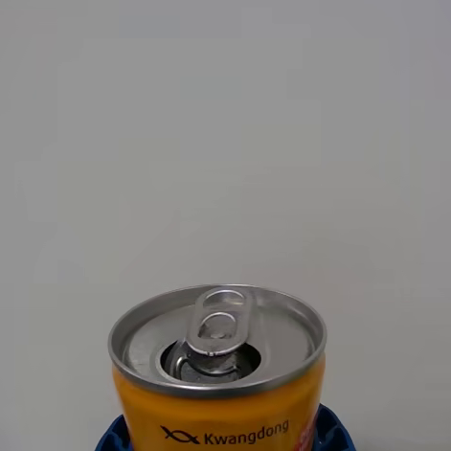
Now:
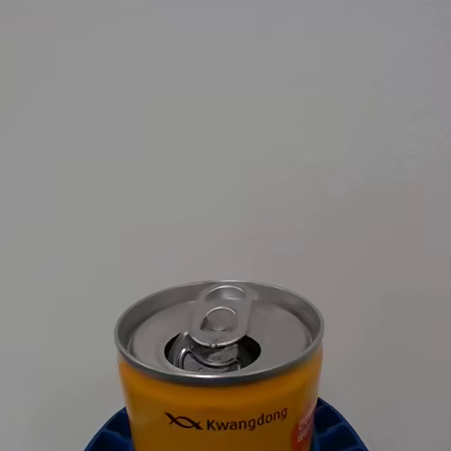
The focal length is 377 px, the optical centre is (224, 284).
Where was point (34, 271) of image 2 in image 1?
[71, 313]
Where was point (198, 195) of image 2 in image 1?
[174, 252]
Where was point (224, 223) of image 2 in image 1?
[191, 268]
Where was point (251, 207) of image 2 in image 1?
[206, 256]
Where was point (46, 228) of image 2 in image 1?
[78, 283]
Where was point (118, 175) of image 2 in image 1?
[123, 245]
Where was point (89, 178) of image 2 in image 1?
[105, 249]
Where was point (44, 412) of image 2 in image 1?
[81, 420]
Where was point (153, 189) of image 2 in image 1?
[146, 251]
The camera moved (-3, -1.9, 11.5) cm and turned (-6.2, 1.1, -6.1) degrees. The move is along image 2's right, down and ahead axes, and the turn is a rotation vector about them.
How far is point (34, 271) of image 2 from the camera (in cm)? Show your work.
Match in image 1: (71, 313)
Lens distortion: small
Corrected for the turn = (71, 313) rotated by (6.2, -1.1, 6.1) degrees = (62, 255)
Shift in x = 62 - 34 = 28 px
Pixels from centre = 62 - 224 = -162 px
Depth = (focal length · move right - pixels from centre · move ahead) / shift = (377 · (-3) - (-162) · 11.5) / 28 = (-1131 - (-1863)) / 28 = 732 / 28 = 26.1 cm
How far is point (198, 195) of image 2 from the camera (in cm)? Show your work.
Match in image 1: (174, 252)
Lens distortion: small
Corrected for the turn = (174, 252) rotated by (6.2, -1.1, 6.1) degrees = (172, 205)
Shift in x = 172 - 198 = -26 px
Pixels from centre = 172 - 224 = -52 px
Depth = (focal length · move right - pixels from centre · move ahead) / shift = (377 · (-3) - (-52) · 11.5) / (-26) = (-1131 - (-598)) / (-26) = -533 / (-26) = 20.5 cm
